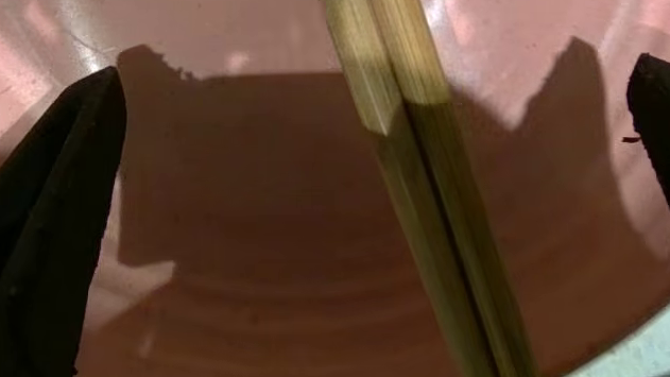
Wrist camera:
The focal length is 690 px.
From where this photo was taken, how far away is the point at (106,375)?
Approximately 121 mm.
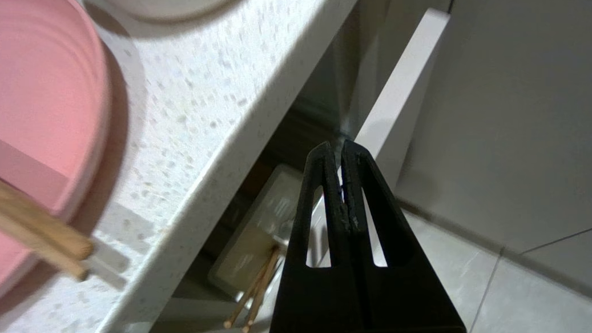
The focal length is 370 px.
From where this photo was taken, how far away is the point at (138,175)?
Approximately 189 mm.
